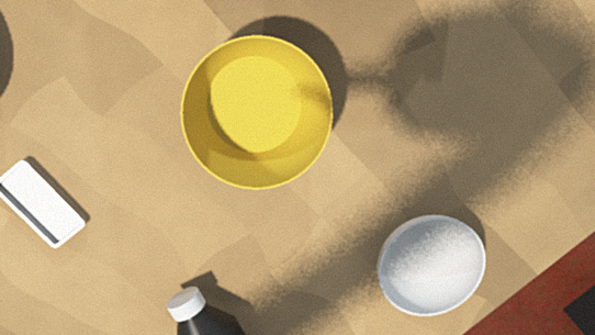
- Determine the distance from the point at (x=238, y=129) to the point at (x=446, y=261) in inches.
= 8.8
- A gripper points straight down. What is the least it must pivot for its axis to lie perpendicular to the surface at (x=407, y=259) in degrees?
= 0
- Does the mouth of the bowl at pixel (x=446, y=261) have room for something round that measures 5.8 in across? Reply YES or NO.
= NO
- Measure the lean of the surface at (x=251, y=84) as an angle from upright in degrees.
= 90
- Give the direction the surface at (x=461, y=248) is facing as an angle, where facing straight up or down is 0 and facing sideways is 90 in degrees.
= 46
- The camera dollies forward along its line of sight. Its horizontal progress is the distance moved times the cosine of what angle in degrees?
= 74
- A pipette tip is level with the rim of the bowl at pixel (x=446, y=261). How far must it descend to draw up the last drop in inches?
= 1.1
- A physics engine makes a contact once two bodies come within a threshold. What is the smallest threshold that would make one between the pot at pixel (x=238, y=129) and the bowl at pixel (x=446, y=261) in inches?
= 4.1
